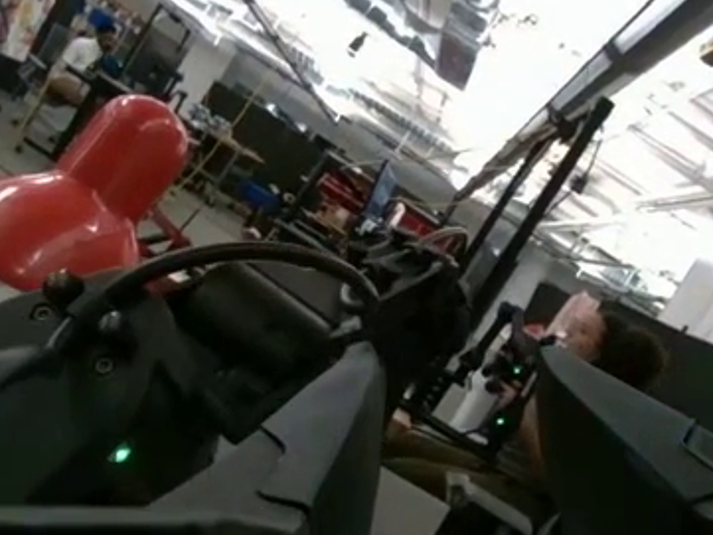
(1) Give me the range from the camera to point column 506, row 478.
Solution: Depth: 7 ft.
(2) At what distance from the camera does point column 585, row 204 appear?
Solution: It's roughly 17 ft from the lens.
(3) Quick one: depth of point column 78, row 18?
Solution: Looks like 18 ft.
